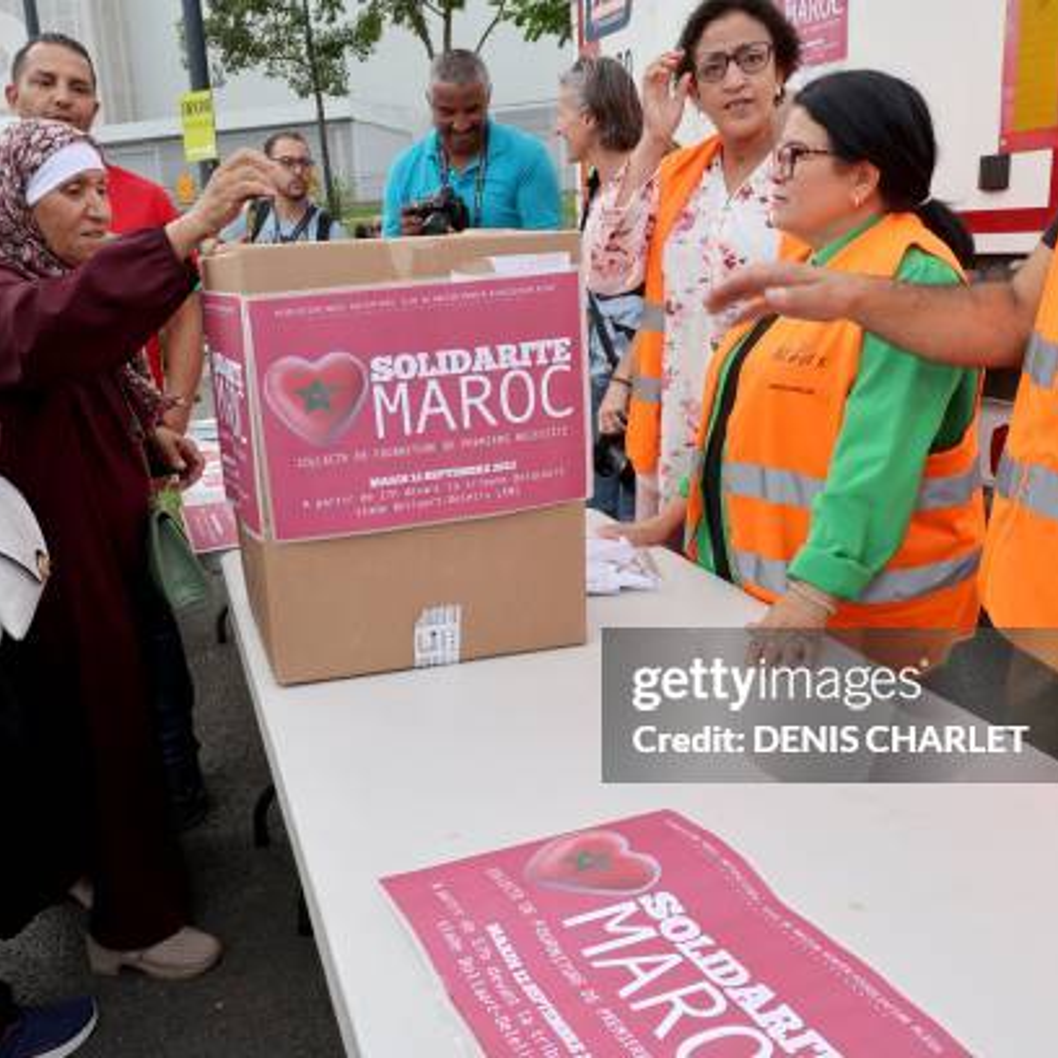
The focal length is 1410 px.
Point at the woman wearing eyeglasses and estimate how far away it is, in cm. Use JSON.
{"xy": [844, 398], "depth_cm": 202.1}
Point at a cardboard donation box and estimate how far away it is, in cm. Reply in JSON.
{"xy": [405, 447], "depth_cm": 177.5}
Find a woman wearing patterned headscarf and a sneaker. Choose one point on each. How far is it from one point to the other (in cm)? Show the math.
Woman wearing patterned headscarf: at (86, 478), depth: about 236.2 cm
Sneaker: at (162, 955), depth: about 263.8 cm
Gap in the image plane: about 88.3 cm
Depth gap = 263.8 - 236.2 = 27.6 cm
Straight-line distance = sqrt(gap in the image plane^2 + depth gap^2) = sqrt(88.3^2 + 27.6^2) = 92.5 cm
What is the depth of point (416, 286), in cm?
172.9
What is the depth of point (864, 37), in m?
3.58
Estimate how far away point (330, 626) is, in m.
1.84
